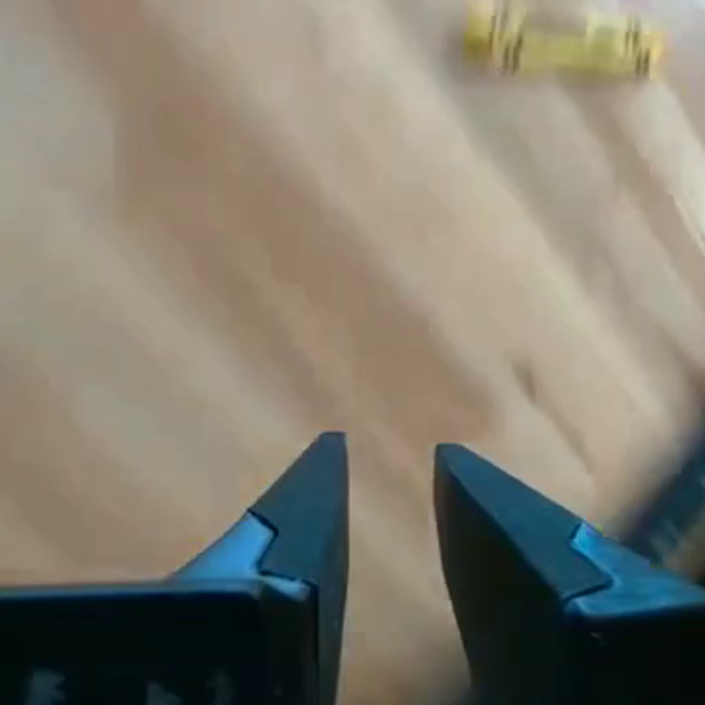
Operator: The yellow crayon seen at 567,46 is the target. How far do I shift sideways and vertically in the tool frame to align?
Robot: Right 3.0 inches, up 3.2 inches.
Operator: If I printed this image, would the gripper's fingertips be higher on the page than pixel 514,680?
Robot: Yes.
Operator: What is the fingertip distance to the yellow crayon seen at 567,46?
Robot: 8.4 inches.
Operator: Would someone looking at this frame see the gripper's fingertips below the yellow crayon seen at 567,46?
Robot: Yes.
